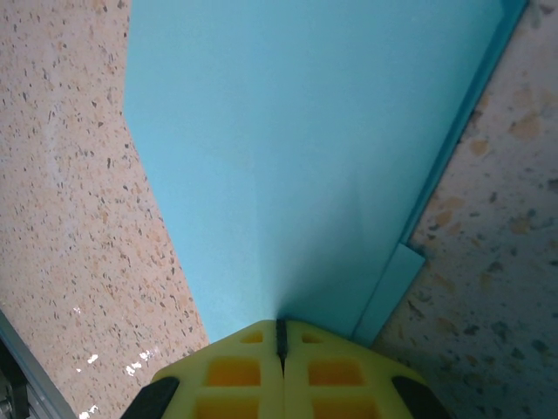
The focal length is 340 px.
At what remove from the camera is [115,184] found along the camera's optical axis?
12.9 cm

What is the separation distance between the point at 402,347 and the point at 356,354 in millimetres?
12

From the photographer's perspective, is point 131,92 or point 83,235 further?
point 83,235

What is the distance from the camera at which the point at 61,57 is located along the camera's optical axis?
0.433 feet

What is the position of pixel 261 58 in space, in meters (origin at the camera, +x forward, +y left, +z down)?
(0.079, 0.004, -0.036)

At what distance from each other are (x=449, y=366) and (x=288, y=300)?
0.040 metres

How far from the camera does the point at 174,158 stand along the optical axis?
0.345ft

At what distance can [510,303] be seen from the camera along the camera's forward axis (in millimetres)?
61

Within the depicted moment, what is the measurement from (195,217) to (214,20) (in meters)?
0.055

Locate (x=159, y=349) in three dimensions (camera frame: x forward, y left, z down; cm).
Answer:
(13.8, 4.9, 5.5)

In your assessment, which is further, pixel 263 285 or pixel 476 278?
pixel 263 285

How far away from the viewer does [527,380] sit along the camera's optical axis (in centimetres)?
6.2

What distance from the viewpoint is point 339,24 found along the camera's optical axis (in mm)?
67

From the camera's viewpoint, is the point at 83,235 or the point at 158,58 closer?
the point at 158,58

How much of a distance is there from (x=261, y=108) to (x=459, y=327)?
0.210 feet

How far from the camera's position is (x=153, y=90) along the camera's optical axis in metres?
0.104

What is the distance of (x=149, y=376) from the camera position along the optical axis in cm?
14.9

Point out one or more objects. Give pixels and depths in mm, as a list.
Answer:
- broad blue paper (288, 148): 80 mm
- narrow folded strip (388, 292): 73 mm
